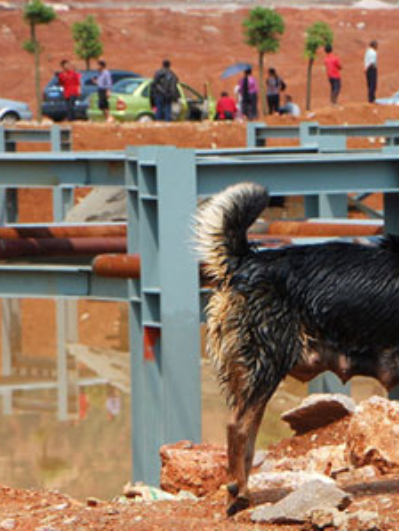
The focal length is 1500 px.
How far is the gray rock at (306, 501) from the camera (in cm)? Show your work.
Edges: (251, 521), (342, 489)
Actual span ≈ 35.0 cm
Span in the image = √((342 − 251)² + (521 − 489)²) = 96 px
Depth = focal length × actual span ÷ span in the image = 1500 × 35.0 ÷ 96 = 546.9 cm
